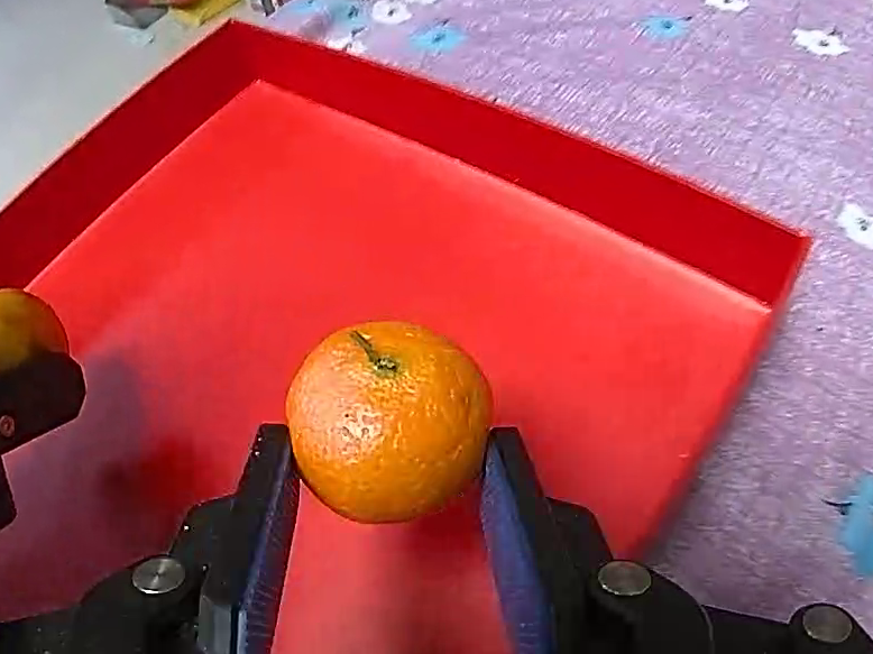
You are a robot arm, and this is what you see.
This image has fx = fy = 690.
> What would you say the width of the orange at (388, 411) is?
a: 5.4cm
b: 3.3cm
b: 3.3cm
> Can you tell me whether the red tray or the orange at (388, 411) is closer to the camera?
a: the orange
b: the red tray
a: the orange
